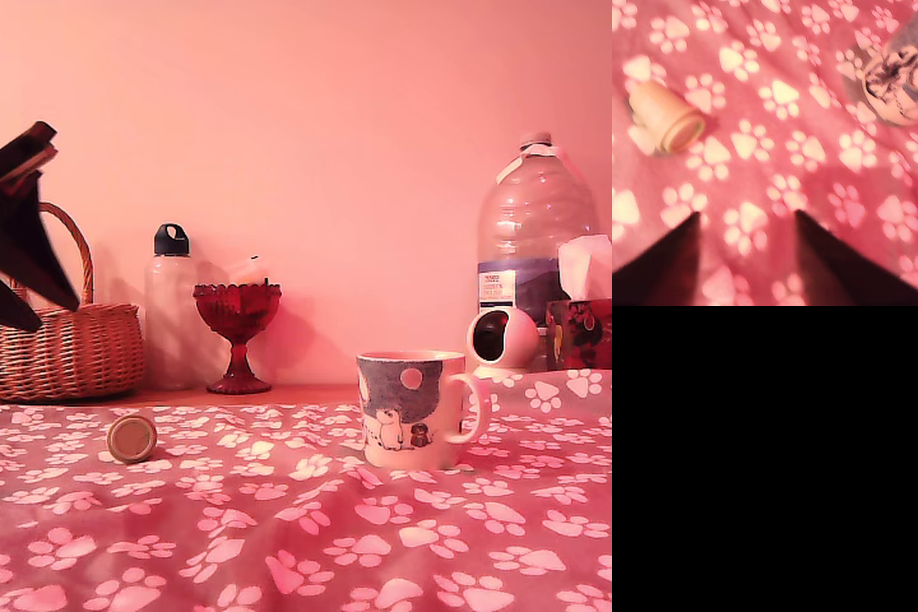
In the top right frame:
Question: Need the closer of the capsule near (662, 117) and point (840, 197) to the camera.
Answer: The capsule near (662, 117).

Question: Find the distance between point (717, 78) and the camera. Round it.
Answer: 28 centimetres.

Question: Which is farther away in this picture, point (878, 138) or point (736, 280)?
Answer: Point (878, 138).

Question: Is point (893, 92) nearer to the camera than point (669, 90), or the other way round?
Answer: Point (669, 90).

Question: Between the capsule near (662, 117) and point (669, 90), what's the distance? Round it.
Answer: 3 centimetres.

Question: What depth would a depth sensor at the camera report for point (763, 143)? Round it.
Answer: 28 centimetres.

